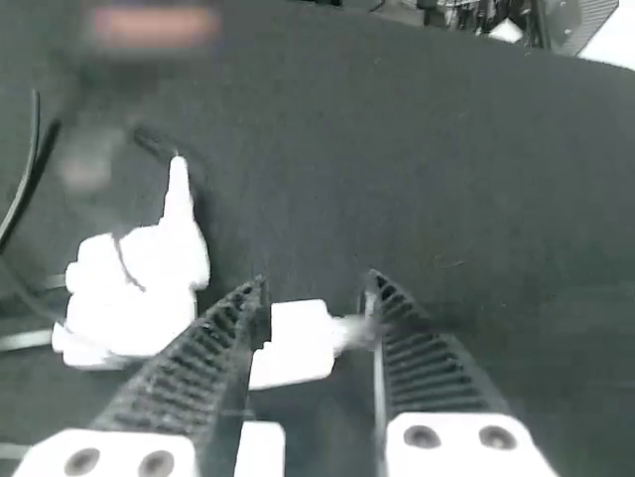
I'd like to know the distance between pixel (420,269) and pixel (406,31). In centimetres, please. About 15.8cm.
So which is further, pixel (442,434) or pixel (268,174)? Pixel (268,174) lies farther out.
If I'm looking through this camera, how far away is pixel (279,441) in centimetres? 17.9cm or so.
